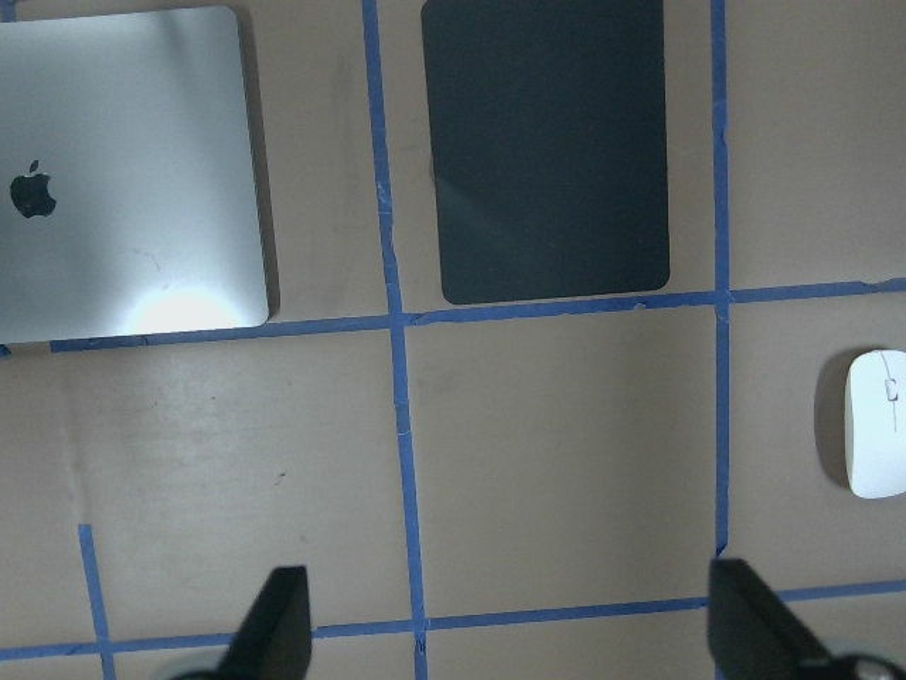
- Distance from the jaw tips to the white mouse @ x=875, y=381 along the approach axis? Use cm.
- 31.3 cm
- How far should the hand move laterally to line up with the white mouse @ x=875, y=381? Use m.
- right by 0.285 m
